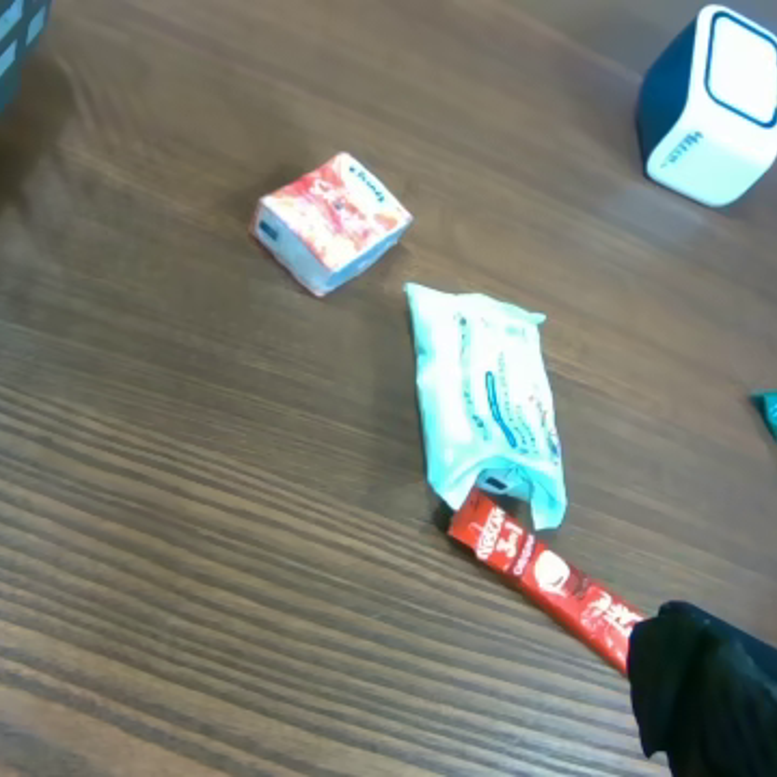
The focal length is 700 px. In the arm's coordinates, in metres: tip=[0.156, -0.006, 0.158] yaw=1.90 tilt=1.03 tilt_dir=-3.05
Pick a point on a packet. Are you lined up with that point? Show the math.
Packet: at (480, 367)
Going straight down, the gripper lands at: (124, 732)
Offset right in the picture ≈ 0.140 m
Offset up in the picture ≈ 0.160 m
Picture right, in the arm's axes = (cos(yaw), sin(yaw)) = (cos(1.90), sin(1.90)) = (-0.323, 0.946)
Picture up, in the arm's axes = (-sin(yaw), cos(yaw)) = (-0.946, -0.323)
Move = offset right * picture right + offset up * picture up = 0.140 * (-0.323, 0.946) + 0.160 * (-0.946, -0.323) = (-0.197, 0.081) m
New position = tip + move = (0.156, -0.006) + (-0.197, 0.081) = (-0.041, 0.075) m
Length of the move = sqrt((-0.197)^2 + 0.081^2) = 0.213 m
Lined up (within 0.02 m)? 0.213 >= 0.02, so no
